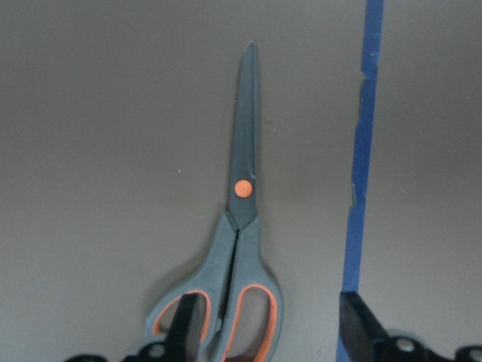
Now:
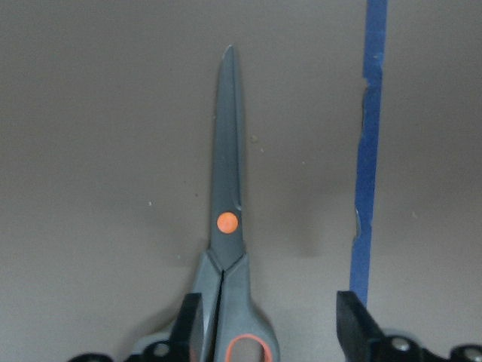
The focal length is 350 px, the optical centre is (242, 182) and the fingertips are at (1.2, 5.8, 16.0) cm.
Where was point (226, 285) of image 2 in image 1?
[240, 242]
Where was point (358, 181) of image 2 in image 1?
[354, 159]
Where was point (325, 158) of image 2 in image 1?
[327, 138]
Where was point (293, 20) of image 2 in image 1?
[303, 22]
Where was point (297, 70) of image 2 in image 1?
[305, 64]
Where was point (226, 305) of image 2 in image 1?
[239, 259]
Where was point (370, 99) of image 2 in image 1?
[366, 89]
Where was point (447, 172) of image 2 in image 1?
[431, 154]
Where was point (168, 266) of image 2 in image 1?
[191, 224]
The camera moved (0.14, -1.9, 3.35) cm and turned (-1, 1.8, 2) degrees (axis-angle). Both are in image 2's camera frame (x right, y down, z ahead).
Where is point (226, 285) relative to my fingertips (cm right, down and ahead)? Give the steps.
Match in image 1: (240, 242)
Lens distortion: small
With the camera's turn undone = (240, 242) rotated by (1, -1.8, -2) degrees = (231, 236)
Disparity in y = 236 - 285 = -49 px
Pixels from centre = 236 - 182 = 54 px
Depth = (focal length * move down - pixels from centre * move ahead) / disparity = (350 * (-1.9) - 54 * 3.35) / (-49) = (-665 - 180.9) / (-49) = -845.9 / (-49) = 17.3 cm
Right of the camera = (x - centre x) * depth / focal length = (226 - 242) * 17.3 / 350 = -0.8 cm
Down from the camera = (y - centre y) * depth / focal length = (285 - 182) * 17.3 / 350 = 5.1 cm
Offset = (right, down, depth) - fingertips = (-0.8, 5.1, 17.3) - (1.2, 5.8, 16.0) = (-2.0, -0.7, 1.3) cm
Would the fingertips close on that exact spot? maybe
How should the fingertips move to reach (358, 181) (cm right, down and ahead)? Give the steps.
Match in image 1: (354, 159)
Lens distortion: small
With the camera's turn undone = (354, 159) rotated by (1, -1.8, -2) degrees = (341, 149)
Disparity in y = 149 - 181 = -32 px
Pixels from centre = 149 - 182 = -33 px
Depth = (focal length * move down - pixels from centre * move ahead) / disparity = (350 * (-1.9) - (-33) * 3.35) / (-32) = (-665 - (-110.55)) / (-32) = -554.45 / (-32) = 17.3 cm
Right of the camera = (x - centre x) * depth / focal length = (358 - 242) * 17.3 / 350 = 5.7 cm
Down from the camera = (y - centre y) * depth / focal length = (181 - 182) * 17.3 / 350 = 0.0 cm
Offset = (right, down, depth) - fingertips = (5.7, 0.0, 17.3) - (1.2, 5.8, 16.0) = (4.5, -5.8, 1.3) cm
Would the fingertips close on that exact spot? no
